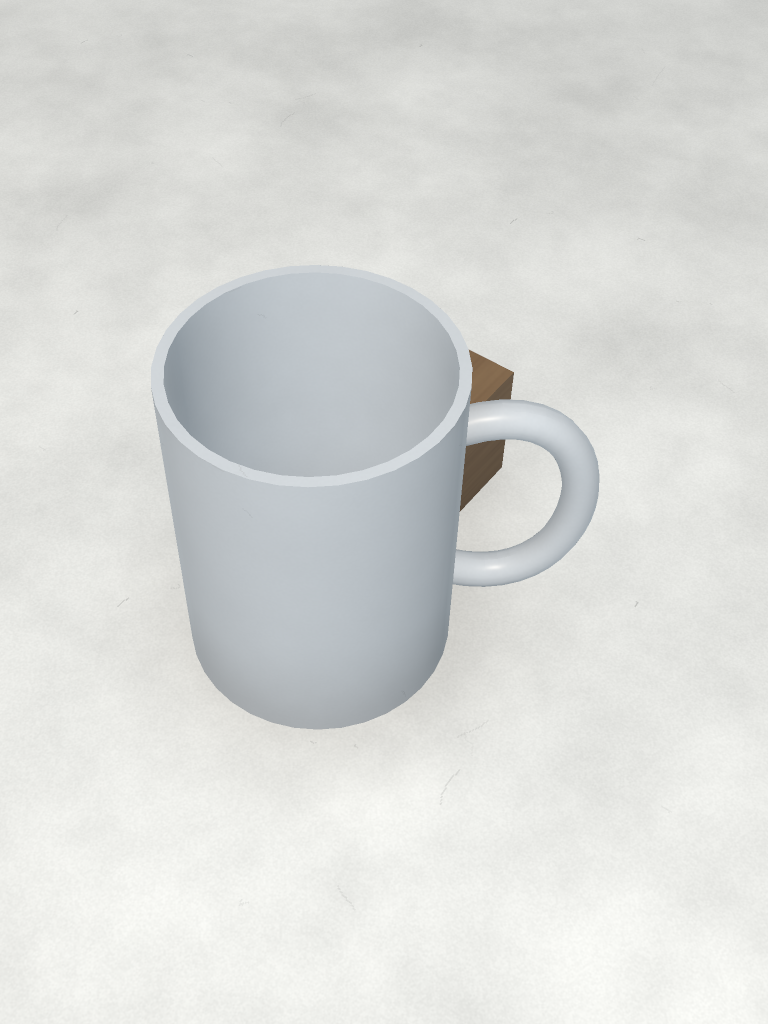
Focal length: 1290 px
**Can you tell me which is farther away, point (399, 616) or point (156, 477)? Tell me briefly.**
Point (156, 477), I'd say.

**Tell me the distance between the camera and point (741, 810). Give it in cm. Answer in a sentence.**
I'd estimate 34.7cm.

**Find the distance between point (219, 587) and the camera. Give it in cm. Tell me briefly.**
Looks like 32.4cm.

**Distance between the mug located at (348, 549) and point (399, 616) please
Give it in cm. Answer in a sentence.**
The distance is about 3.7cm.

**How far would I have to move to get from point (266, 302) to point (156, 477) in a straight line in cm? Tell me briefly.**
Around 10.5cm, point to point.

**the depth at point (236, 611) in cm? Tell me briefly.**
Maybe 32.7cm.

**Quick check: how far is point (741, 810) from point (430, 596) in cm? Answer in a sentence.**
It comes to 10.2cm.

